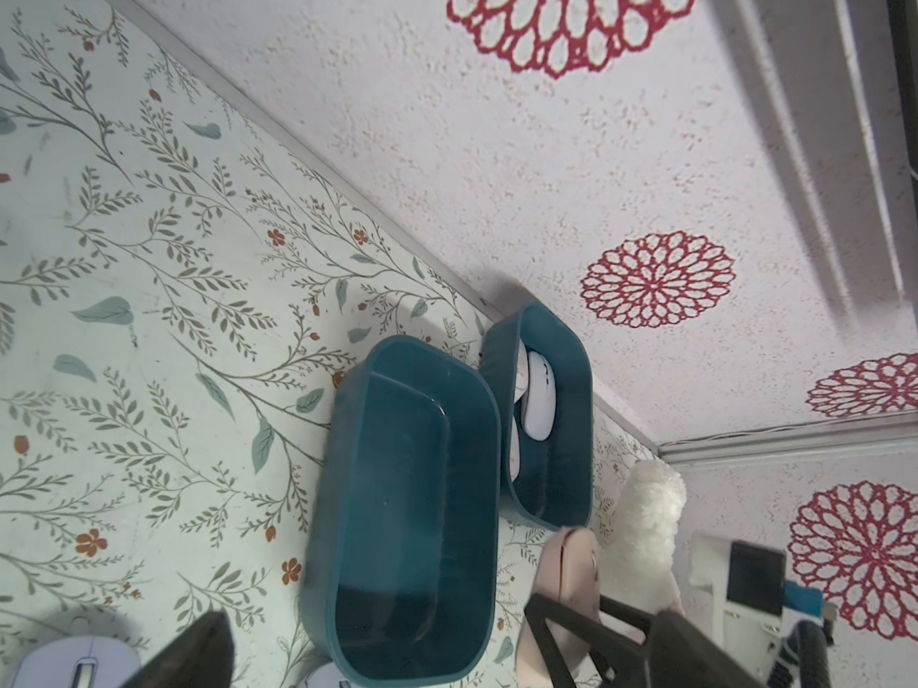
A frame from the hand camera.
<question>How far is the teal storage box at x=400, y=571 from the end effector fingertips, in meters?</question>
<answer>0.332 metres</answer>
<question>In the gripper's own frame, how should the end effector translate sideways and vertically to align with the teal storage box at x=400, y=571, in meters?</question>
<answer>left 0.042 metres and down 0.239 metres</answer>
